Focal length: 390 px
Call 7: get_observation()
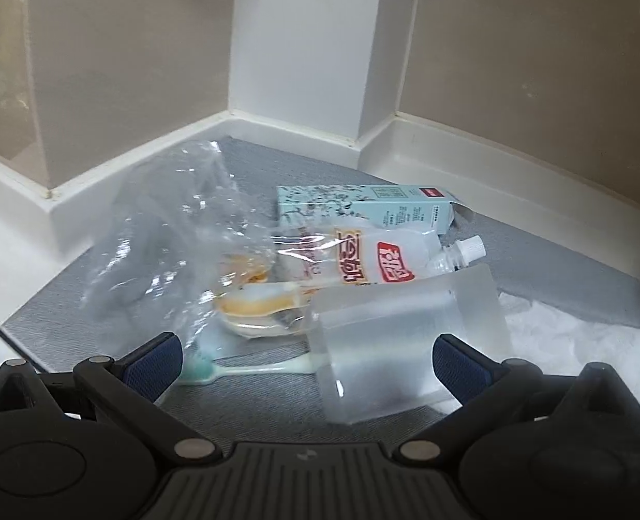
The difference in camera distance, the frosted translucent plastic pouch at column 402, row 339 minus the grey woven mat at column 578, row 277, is -8cm.
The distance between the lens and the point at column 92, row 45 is 20cm.
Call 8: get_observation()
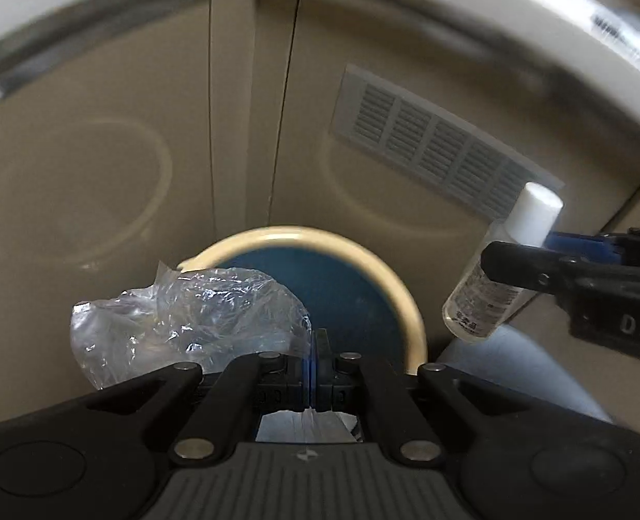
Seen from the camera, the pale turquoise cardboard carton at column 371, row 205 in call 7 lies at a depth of 28cm.
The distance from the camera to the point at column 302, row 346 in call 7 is 22cm.
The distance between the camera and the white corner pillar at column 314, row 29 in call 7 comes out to 31cm.
